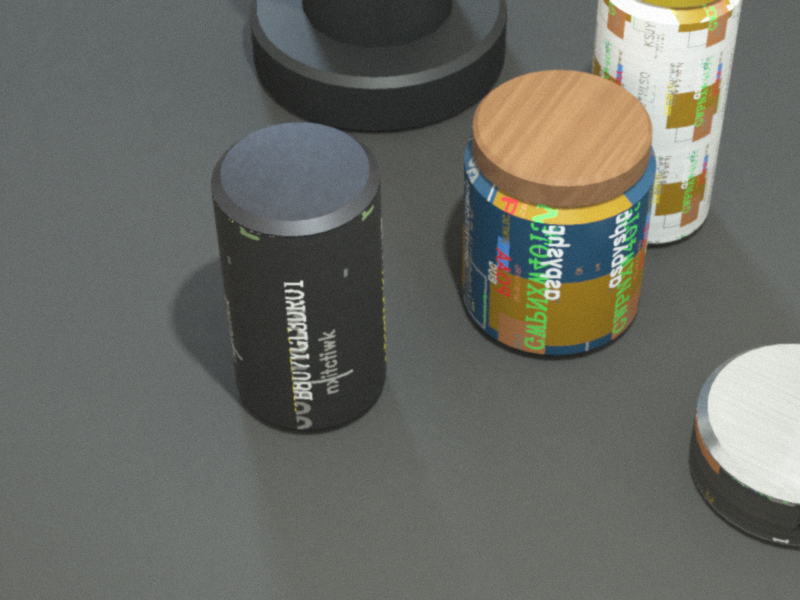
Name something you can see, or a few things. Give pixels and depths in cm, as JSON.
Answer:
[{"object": "can", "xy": [302, 273], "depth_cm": 64.2}]

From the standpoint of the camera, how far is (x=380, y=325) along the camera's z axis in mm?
696

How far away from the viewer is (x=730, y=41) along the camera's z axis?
71.6cm

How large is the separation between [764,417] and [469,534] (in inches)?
5.02

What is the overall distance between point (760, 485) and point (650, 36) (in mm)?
193

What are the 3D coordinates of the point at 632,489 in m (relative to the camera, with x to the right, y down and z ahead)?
(0.096, 0.078, 0.690)

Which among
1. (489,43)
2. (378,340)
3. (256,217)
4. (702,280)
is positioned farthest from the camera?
(489,43)

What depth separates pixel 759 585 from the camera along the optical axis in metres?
0.656

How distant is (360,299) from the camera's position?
667mm

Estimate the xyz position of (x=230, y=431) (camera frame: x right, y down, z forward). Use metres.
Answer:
(-0.073, 0.056, 0.715)

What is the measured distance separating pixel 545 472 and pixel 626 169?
0.428 ft

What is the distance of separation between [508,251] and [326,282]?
91 mm

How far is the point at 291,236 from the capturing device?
2.060ft

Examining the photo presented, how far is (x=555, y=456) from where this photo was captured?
0.702 metres

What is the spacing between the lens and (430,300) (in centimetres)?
76.8

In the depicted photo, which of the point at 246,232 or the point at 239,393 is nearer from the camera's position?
the point at 246,232

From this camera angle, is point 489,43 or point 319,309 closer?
point 319,309

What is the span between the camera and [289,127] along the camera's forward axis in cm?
66.6
